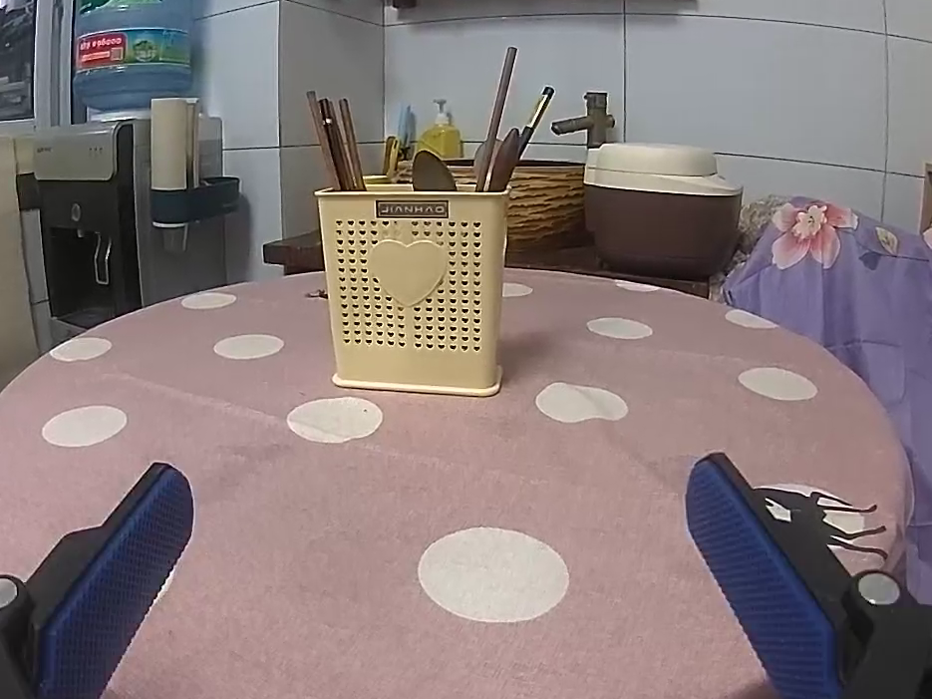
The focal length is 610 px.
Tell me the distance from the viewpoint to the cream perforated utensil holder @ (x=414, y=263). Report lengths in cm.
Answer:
Looks like 44.3 centimeters.
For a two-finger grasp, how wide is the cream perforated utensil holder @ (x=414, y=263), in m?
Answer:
About 0.131 meters, judging by the image.
